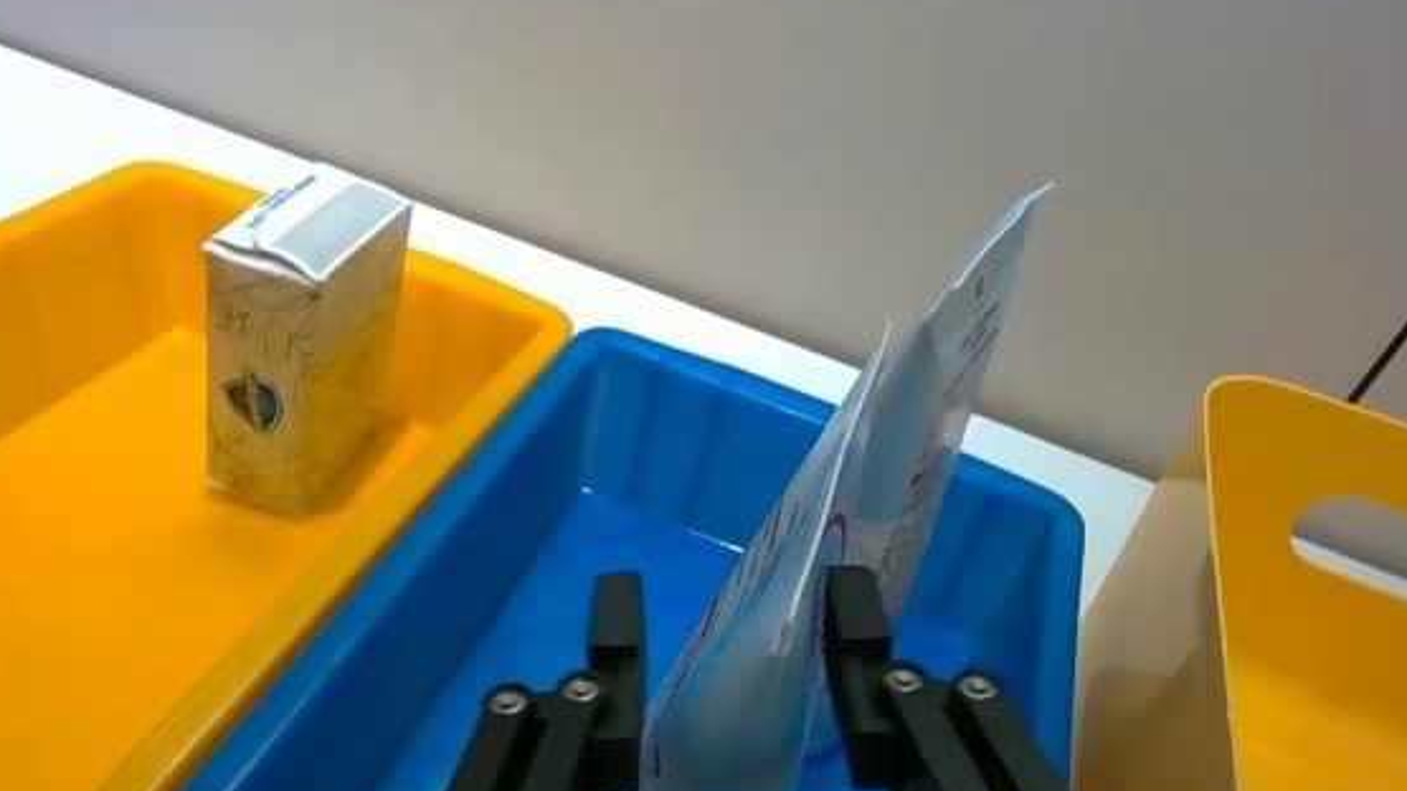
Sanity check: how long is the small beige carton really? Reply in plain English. Somewhere around 0.113 m.
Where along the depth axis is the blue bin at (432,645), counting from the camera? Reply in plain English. The blue bin at (432,645) sits about 0.273 m away.
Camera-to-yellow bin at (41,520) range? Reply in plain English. Somewhere near 0.308 m.
